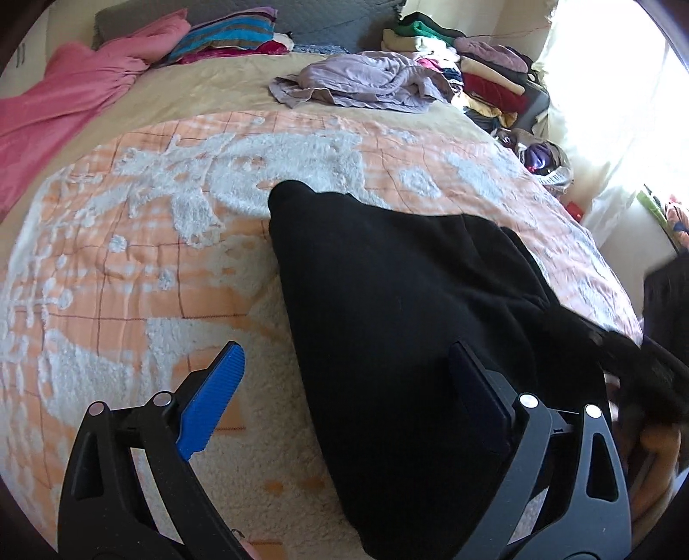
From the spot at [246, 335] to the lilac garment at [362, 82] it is 63.0 centimetres.
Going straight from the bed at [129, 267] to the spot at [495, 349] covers 27.4 centimetres.
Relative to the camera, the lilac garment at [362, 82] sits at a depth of 52.1 centimetres.
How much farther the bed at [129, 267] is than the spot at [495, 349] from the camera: 4.1 centimetres.
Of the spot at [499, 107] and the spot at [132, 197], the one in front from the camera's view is the spot at [132, 197].
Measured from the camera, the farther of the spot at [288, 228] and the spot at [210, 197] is the spot at [210, 197].
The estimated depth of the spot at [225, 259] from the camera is 19.5 centimetres.
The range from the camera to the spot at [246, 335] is 16.4 centimetres.
